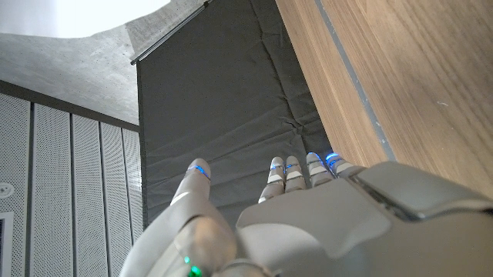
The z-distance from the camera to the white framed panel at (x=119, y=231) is 133.6cm.
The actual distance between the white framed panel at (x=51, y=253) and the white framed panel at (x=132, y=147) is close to 89.6cm.
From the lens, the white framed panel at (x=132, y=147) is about 167.6cm away.
